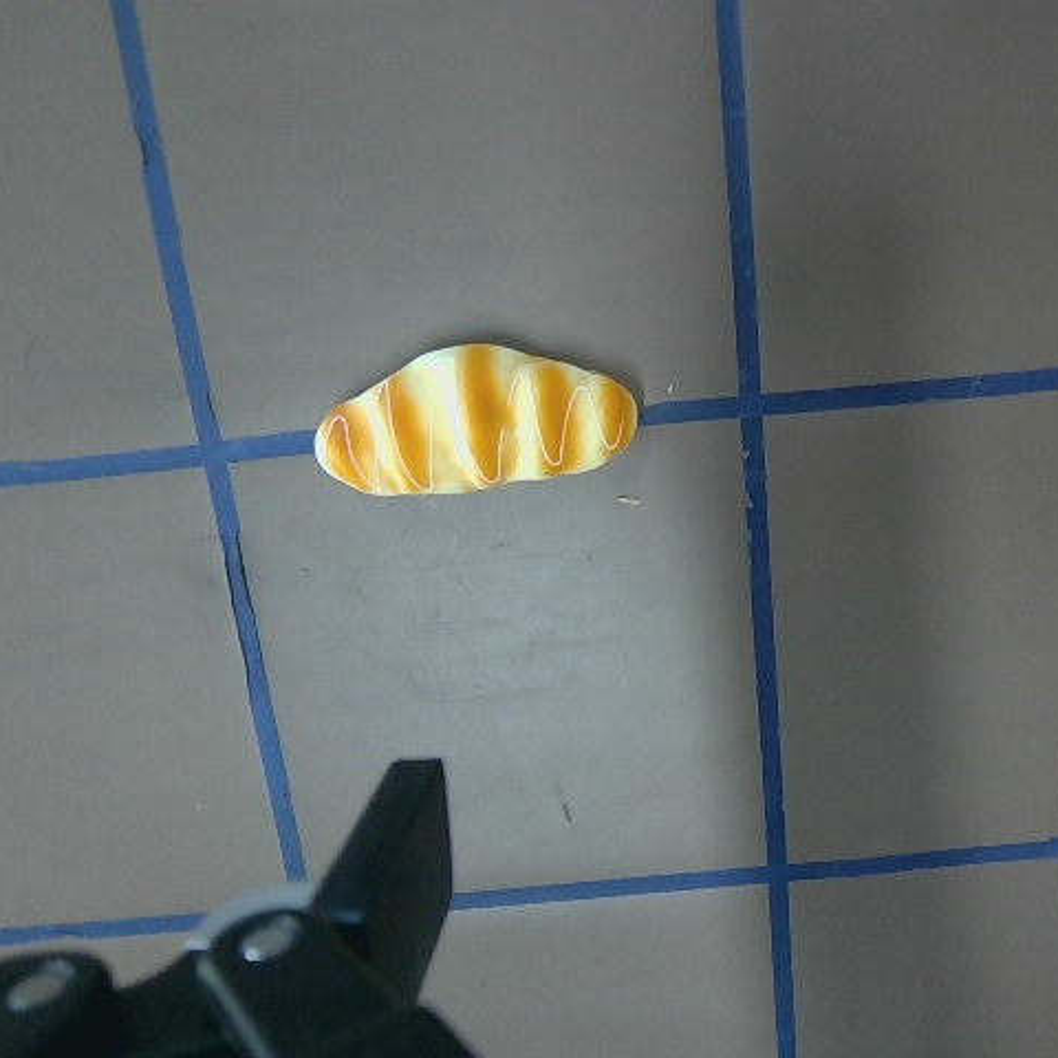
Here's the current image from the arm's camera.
Input: How broad is the toy bread roll, in inches?
Output: about 2.3 inches
Input: Can you tell how far the toy bread roll is from the camera, in inches?
Output: about 16.7 inches
